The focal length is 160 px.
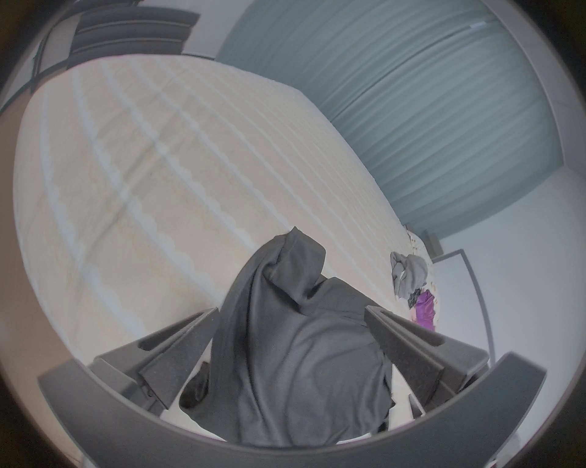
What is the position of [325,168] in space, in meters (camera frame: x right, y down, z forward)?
(0.105, -0.208, 0.478)

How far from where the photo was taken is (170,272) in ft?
0.425

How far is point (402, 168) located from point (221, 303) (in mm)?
1678

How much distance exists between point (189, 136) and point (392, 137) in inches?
60.89

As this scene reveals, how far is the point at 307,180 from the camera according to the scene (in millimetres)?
372

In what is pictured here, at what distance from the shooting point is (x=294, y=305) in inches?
8.01

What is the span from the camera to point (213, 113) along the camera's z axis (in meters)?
0.252

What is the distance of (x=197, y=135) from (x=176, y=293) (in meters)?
0.239

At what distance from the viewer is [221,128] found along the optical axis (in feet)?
0.820

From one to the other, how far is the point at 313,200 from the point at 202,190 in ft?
0.775

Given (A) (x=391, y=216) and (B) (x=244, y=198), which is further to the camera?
(A) (x=391, y=216)

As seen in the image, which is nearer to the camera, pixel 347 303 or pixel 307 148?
pixel 347 303

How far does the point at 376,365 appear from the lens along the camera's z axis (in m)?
0.269

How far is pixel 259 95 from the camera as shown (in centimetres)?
43.3

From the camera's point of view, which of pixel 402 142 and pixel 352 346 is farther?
pixel 402 142

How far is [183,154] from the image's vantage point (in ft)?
0.600

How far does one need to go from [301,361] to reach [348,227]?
334 millimetres

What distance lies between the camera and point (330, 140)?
707 millimetres

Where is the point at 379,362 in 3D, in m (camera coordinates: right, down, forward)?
(0.208, 0.306, 0.280)

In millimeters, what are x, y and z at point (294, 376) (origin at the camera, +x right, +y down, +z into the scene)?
(3, 180, 157)

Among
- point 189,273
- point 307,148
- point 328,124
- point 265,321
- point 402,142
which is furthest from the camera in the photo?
point 402,142

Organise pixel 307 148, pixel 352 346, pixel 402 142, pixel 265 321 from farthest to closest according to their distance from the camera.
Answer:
pixel 402 142 > pixel 307 148 > pixel 352 346 > pixel 265 321

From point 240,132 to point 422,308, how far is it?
91.1 cm
